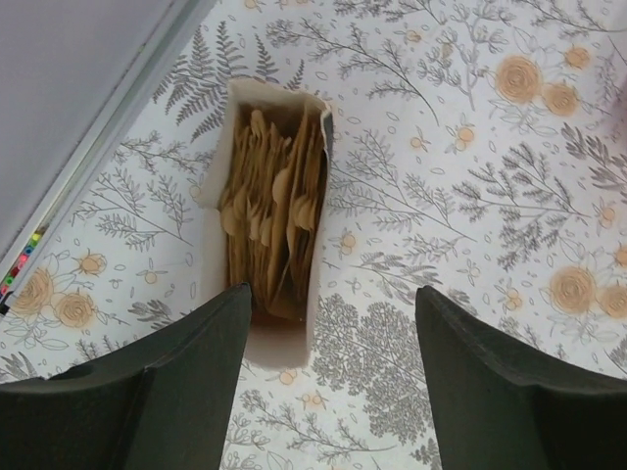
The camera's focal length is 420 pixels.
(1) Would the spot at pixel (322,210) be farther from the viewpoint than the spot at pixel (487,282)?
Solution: no
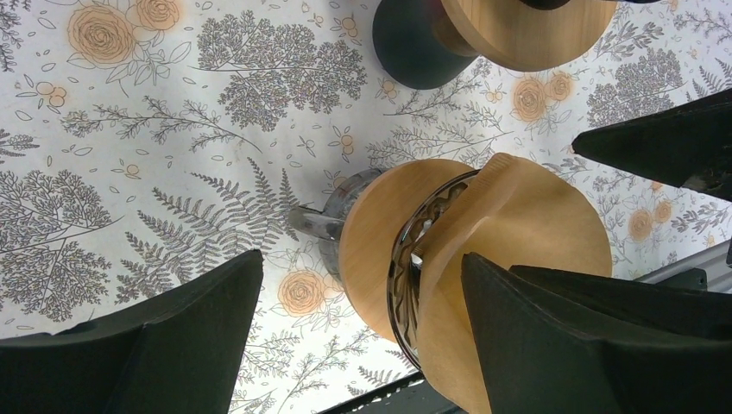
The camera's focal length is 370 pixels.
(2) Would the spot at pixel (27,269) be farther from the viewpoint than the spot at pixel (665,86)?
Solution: no
